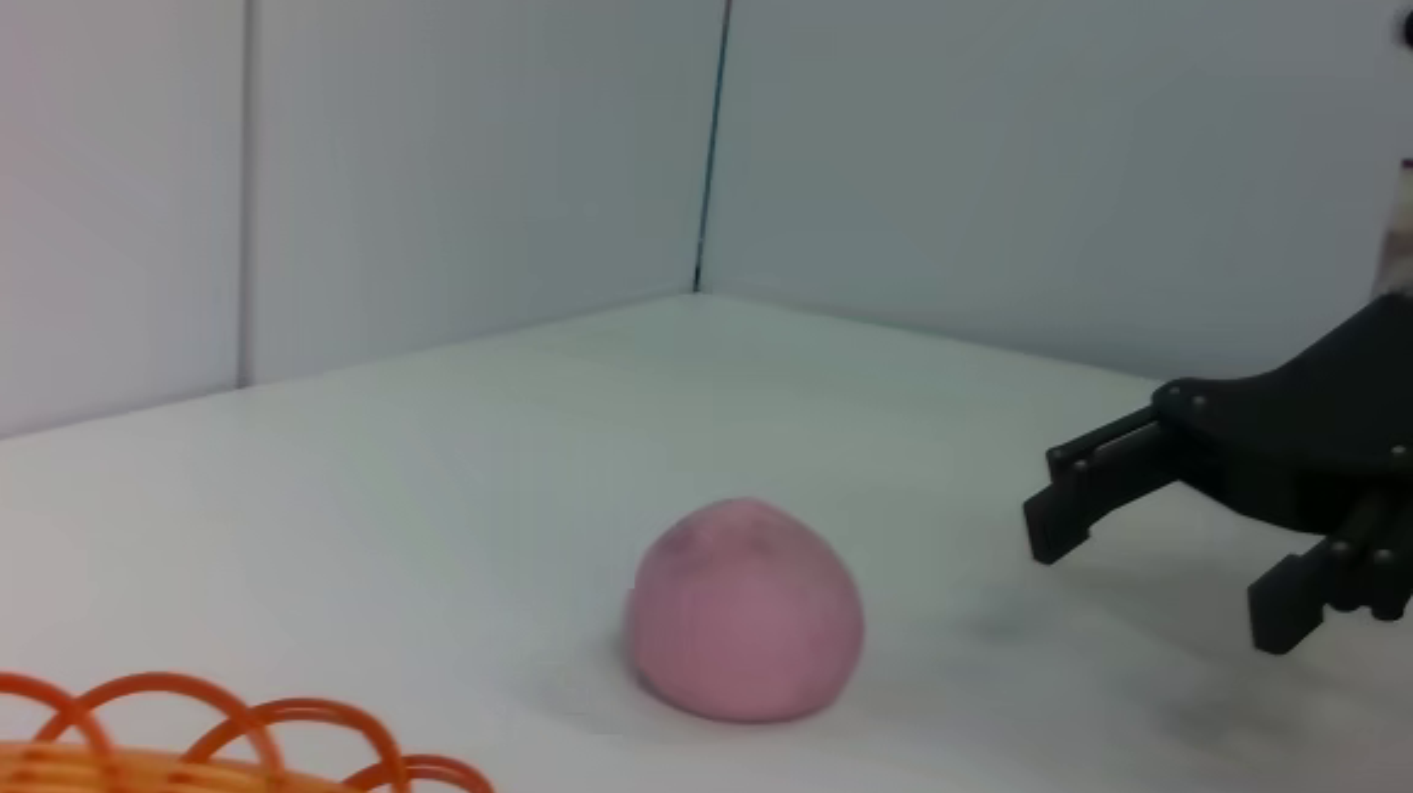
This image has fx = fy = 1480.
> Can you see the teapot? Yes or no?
no
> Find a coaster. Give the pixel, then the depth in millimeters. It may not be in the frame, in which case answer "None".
None
> Find a peach and give the pixel. It may not be in the frame, in which case answer "None".
(745, 609)
